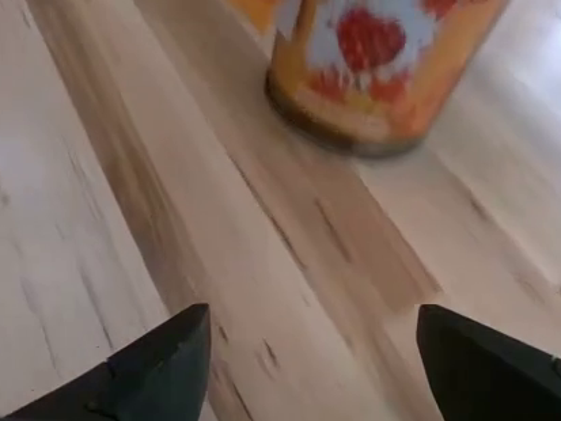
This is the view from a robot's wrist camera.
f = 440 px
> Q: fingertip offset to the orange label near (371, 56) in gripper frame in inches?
Relative to the gripper's fingertips, the orange label near (371, 56) is positioned 0.7 inches right, 2.5 inches up and 2.3 inches forward.
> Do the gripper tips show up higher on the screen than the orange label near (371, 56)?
No.
